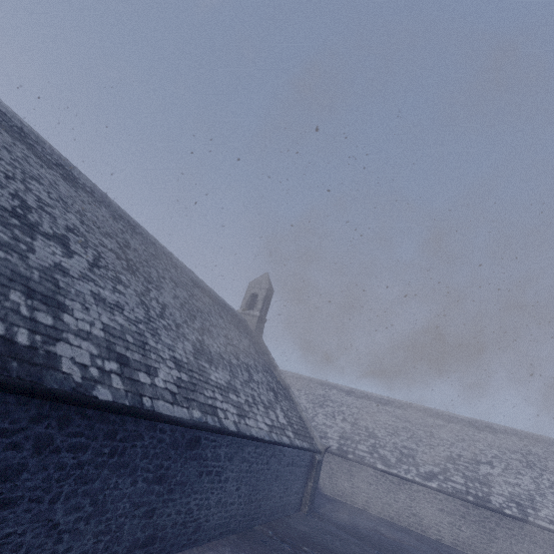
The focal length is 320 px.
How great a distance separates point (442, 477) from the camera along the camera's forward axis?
909 inches

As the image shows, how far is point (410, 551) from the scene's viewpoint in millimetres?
15893

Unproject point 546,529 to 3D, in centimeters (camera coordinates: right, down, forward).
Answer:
(1614, 1517, 1968)

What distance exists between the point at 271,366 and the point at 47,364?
16049mm

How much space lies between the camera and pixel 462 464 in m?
24.2

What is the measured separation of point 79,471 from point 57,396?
5.25ft

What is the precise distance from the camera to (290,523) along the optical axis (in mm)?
13568

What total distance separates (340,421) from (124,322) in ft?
85.5

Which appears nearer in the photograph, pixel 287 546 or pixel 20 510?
pixel 20 510

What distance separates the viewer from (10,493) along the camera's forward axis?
14.4 feet

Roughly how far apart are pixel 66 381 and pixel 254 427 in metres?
7.43

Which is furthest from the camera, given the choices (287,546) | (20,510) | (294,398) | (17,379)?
(294,398)

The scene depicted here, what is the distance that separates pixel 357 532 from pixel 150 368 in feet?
50.2

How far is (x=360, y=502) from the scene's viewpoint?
76.9ft

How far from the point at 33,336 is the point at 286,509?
559 inches

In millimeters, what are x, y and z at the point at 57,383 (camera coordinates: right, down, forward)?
(-3277, 1595, 4704)

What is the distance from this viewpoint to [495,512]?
68.4 ft

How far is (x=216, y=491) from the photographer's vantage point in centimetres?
909

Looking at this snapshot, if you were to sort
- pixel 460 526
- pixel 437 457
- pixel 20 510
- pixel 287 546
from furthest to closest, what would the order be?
pixel 437 457, pixel 460 526, pixel 287 546, pixel 20 510

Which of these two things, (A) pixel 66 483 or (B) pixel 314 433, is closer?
(A) pixel 66 483

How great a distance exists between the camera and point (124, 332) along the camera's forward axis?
23.7ft

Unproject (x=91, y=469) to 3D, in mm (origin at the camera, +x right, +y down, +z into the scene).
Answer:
(-3209, 3326, 5474)

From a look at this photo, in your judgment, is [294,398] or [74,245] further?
[294,398]
